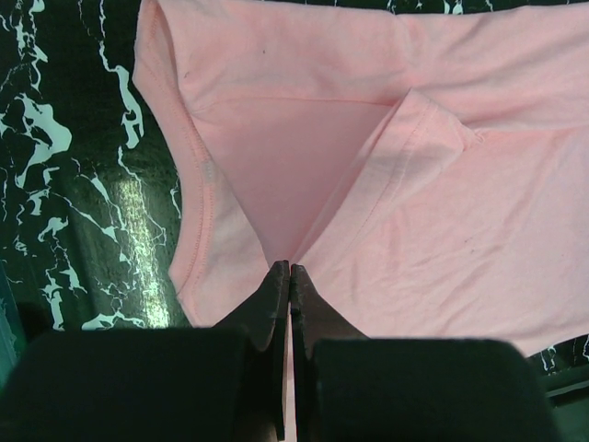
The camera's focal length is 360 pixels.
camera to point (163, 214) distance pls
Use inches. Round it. Around 10 inches
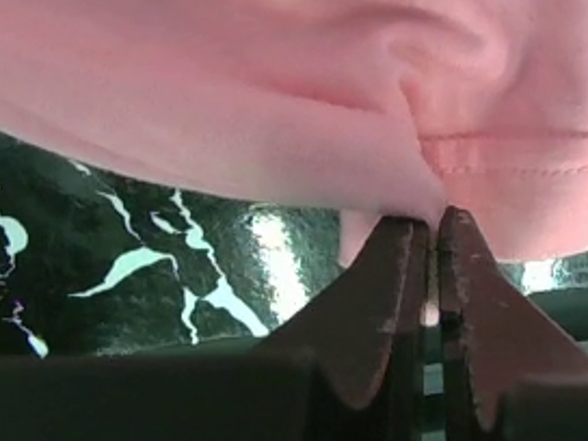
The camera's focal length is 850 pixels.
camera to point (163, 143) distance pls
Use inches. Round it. Around 6 inches
